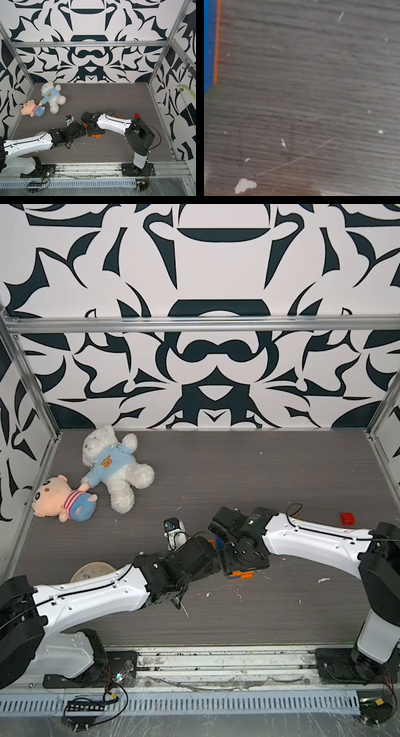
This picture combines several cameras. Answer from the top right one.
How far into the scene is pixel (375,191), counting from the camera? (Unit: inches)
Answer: Approximately 5.0 inches.
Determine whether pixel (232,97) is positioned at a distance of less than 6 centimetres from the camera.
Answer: no
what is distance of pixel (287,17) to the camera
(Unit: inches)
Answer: I'd estimate 4.3 inches.
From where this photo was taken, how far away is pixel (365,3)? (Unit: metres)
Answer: Around 0.113 metres.
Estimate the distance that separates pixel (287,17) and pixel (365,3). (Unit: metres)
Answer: My estimate is 0.031 metres.
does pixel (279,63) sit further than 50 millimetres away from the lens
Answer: yes
